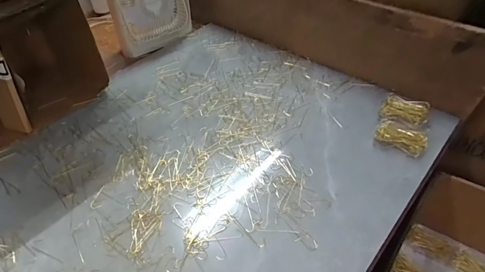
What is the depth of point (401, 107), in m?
0.524
